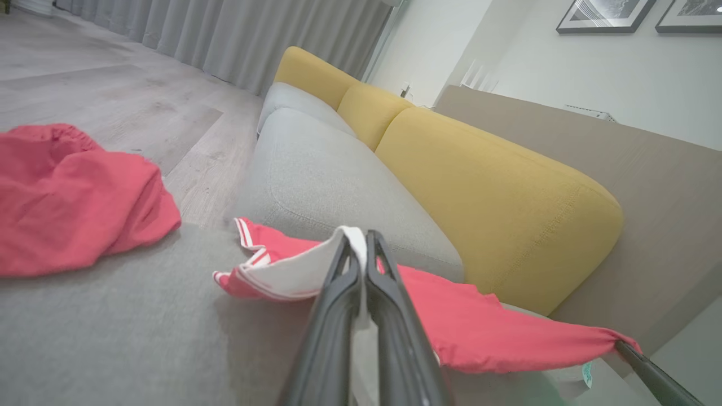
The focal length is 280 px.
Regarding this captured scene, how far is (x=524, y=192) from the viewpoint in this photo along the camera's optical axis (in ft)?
2.332

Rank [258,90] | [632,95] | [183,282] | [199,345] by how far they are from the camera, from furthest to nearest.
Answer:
[258,90]
[632,95]
[183,282]
[199,345]

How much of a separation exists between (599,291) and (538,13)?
171.4 centimetres

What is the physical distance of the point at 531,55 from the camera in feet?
5.109

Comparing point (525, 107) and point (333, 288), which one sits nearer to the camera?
point (333, 288)

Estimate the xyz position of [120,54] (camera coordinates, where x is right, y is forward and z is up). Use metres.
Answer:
(-1.884, 2.061, 1.264)

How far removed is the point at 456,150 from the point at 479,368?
87.2 centimetres

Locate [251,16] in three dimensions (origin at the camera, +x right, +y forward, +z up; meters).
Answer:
(-1.163, 2.857, 2.111)

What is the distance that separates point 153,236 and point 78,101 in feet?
4.847

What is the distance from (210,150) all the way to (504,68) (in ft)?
5.921

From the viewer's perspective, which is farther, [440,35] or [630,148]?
[440,35]

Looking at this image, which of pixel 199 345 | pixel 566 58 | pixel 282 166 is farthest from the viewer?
pixel 566 58

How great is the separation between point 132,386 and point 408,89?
93.68 inches

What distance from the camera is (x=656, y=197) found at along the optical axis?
0.700 metres

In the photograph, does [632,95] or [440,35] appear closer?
[632,95]

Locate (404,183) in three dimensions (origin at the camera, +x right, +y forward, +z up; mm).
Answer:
(190, 1202, 138)

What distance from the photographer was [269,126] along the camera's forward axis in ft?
3.539

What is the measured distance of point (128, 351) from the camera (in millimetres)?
162

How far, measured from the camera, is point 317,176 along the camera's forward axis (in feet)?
2.190

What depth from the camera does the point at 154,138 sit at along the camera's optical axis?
119.3cm

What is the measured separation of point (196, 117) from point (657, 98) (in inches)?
88.10

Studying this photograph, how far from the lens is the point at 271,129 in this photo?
3.325 ft

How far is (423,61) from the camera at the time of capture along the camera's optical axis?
6.945 ft
